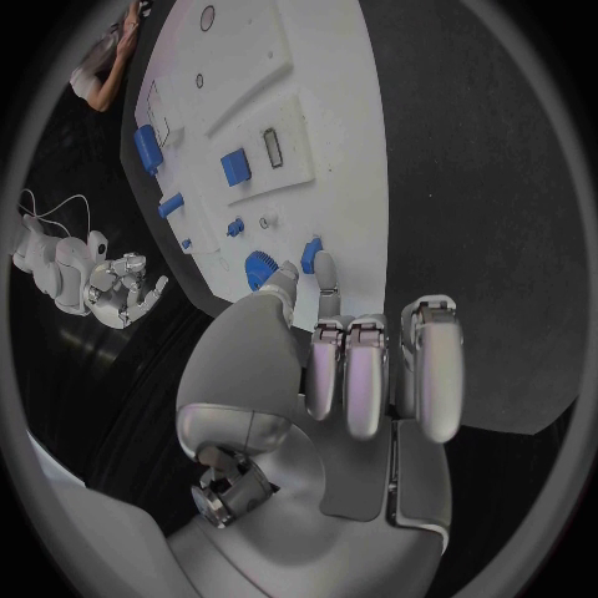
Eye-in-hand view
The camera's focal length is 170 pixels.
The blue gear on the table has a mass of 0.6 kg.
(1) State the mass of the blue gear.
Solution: 0.6 kg
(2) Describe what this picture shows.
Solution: A fisheye view shows a grey robotic hand reaching toward blue parts on a white table, with another robotic hand and a person's arm off to the left.
(3) I'd like to know the distance between pixel <355, 258> and pixel <227, 284>. Give it in inches. Round it. Leave out the unit.
Solution: 10
(4) Which one is less deep in the scene, pixel <359, 231> or pixel <305, 136>?
Solution: pixel <305, 136>
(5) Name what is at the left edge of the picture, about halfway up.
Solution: a robotic hand and arm
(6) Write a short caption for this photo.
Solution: Robot hand reaching over blue parts on a white table
